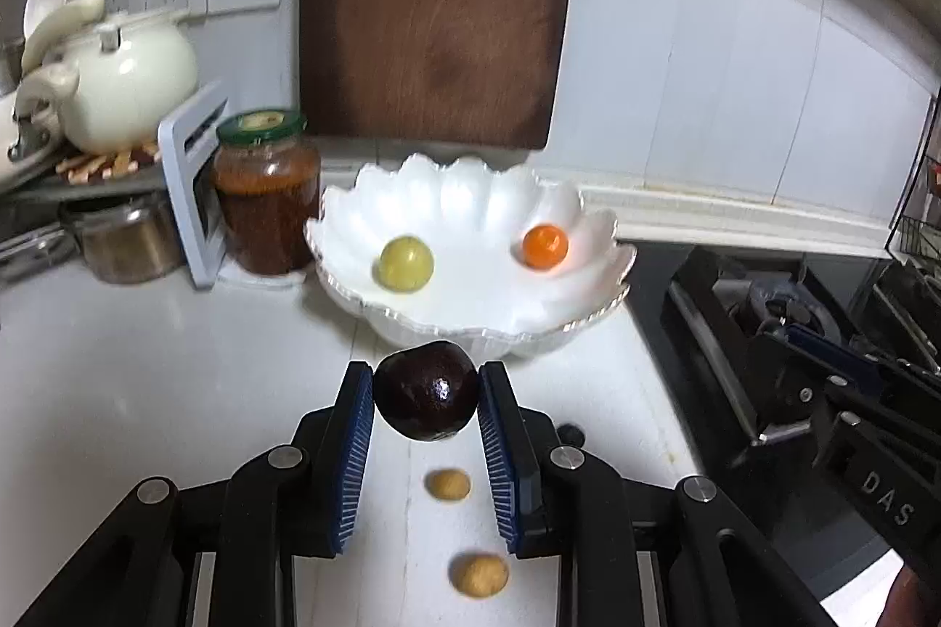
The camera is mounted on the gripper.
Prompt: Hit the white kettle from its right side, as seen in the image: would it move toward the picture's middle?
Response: no

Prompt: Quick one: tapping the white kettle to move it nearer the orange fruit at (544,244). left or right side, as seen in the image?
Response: left

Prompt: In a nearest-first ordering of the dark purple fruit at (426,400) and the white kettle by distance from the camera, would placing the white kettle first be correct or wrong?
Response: wrong

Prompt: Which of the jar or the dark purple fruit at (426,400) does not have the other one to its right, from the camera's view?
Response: the dark purple fruit

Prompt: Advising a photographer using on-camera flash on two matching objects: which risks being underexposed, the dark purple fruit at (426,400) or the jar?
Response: the jar

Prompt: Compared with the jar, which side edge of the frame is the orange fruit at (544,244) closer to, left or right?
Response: right

